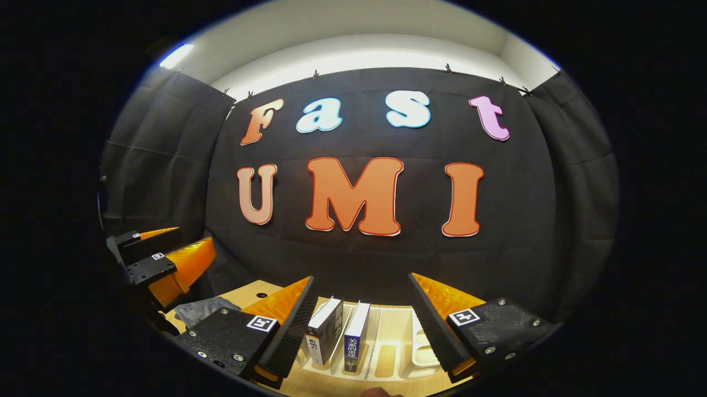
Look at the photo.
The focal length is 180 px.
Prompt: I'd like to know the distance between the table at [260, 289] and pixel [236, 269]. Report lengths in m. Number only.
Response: 0.275

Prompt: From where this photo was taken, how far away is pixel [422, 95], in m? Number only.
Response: 0.587

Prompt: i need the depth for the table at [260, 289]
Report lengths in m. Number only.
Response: 0.692

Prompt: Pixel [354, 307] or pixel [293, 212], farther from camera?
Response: pixel [293, 212]

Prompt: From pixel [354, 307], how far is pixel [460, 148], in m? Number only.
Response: 0.705

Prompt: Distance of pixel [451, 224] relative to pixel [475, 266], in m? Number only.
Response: 0.243

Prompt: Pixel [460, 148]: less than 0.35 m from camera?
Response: No

